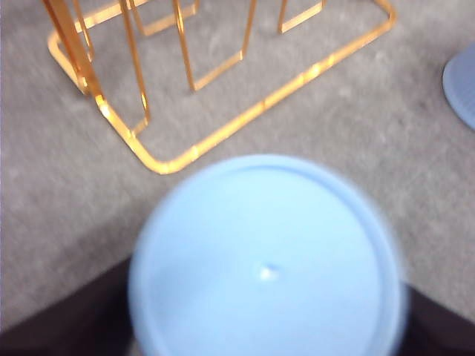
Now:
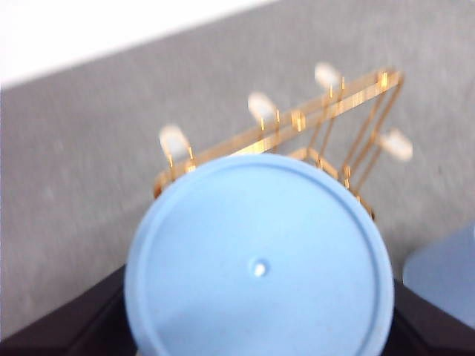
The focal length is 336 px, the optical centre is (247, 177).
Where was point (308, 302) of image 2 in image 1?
moved
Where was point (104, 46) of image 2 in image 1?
out of view
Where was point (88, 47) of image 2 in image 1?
out of view
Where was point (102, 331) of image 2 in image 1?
on the gripper
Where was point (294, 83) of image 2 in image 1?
out of view
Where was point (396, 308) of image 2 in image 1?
on the gripper
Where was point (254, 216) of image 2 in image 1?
moved
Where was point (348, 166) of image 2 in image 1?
out of view
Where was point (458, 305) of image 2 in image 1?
out of view
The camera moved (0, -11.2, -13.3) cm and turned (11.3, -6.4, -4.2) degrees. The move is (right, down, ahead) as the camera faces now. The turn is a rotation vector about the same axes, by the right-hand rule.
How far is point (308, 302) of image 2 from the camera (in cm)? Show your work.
Same point in image 1: it moved, so can't triangulate
Depth ≈ 7.7 cm
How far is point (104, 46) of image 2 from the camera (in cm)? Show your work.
Same point in image 1: out of view, so can't triangulate
Depth ≈ 56.3 cm
